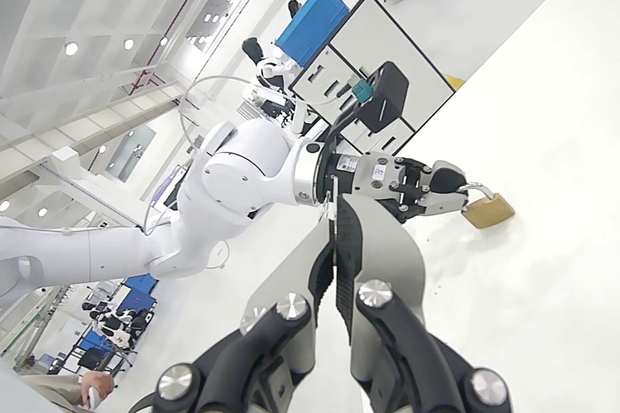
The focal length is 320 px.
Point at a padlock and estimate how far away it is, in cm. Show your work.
Pixel: (490, 210)
Endpoints: (467, 219), (495, 193)
Size in the image = sqrt((495 - 467)^2 + (219 - 193)^2) = 38 px
True size: about 4.1 cm
Depth = focal length * true size / size in the image = 320 * 4.1 / 38 = 34.5 cm
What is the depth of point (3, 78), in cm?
349.2
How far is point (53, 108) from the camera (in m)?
4.522
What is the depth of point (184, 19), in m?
5.711
